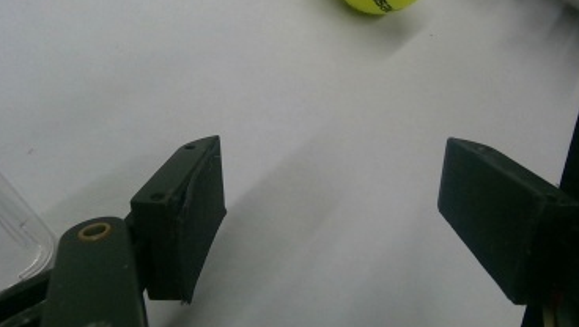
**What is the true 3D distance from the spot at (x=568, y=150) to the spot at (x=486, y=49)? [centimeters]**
about 9 cm

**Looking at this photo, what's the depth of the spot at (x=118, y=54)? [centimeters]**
about 15 cm

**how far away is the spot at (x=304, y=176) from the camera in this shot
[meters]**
about 0.15 m

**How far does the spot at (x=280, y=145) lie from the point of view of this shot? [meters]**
about 0.15 m

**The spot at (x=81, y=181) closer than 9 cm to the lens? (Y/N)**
N

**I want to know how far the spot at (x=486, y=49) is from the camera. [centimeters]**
about 24 cm

